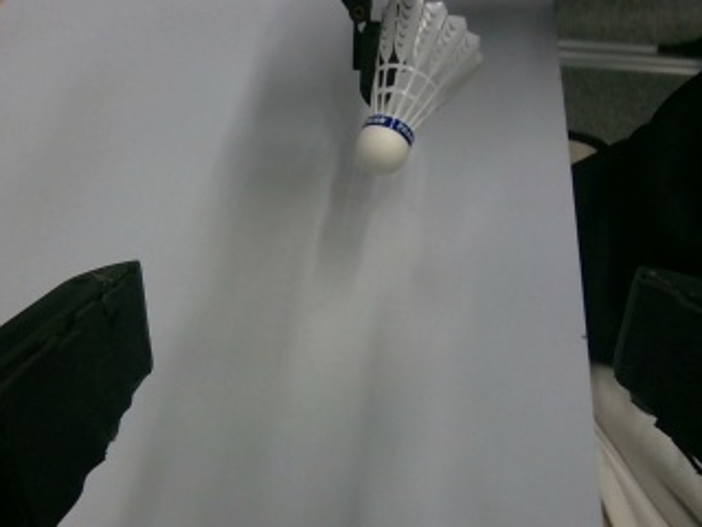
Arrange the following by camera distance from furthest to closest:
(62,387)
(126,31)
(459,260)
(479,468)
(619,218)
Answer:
(126,31), (619,218), (459,260), (479,468), (62,387)

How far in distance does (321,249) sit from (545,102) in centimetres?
19.9

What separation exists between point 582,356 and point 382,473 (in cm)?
12.2

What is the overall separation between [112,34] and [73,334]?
17.15 inches

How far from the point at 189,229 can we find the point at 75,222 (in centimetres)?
8.0

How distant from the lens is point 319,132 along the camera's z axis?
1.121ft

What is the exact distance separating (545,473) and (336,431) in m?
0.102

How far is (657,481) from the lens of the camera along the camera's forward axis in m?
0.262

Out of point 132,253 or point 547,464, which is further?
point 132,253

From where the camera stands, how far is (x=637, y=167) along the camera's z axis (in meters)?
0.309

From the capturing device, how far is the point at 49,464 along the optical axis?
2.37 inches

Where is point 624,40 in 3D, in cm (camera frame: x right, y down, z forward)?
(75.1, -61.4, 132.2)

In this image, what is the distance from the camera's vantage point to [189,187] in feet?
1.054

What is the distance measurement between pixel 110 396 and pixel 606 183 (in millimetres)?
351

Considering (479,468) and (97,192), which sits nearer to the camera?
(479,468)

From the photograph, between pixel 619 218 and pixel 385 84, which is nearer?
pixel 385 84

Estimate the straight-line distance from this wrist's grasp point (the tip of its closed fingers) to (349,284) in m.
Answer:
0.169

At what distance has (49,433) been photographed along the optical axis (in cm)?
6.0

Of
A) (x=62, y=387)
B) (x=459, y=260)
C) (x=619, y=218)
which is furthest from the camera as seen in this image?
(x=619, y=218)

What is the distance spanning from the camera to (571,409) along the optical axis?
24.4 centimetres

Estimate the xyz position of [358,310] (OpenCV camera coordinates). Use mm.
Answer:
(4, 27, 273)

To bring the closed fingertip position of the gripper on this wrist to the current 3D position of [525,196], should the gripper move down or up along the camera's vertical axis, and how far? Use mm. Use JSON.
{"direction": "up", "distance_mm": 49}

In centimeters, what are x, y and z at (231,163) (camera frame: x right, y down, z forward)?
(-8.4, -7.0, 33.1)

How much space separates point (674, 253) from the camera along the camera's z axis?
263mm

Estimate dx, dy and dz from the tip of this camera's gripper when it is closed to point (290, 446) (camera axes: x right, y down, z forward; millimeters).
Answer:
(-38, 86, 126)

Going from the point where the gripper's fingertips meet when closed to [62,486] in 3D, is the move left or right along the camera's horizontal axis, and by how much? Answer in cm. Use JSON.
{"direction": "left", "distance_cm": 4.6}

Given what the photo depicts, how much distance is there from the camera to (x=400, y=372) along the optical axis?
10.05 inches
